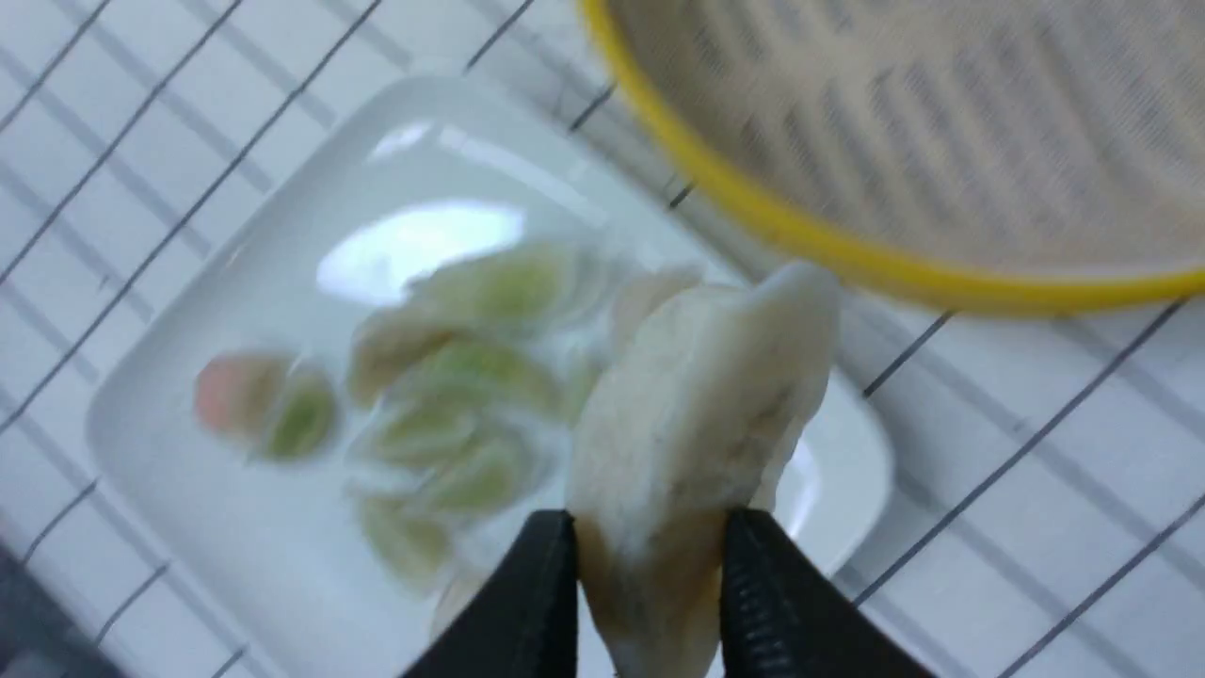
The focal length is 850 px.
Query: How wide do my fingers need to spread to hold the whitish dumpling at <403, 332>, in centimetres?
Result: 2.3cm
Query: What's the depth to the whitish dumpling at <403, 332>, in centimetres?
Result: 30.0cm
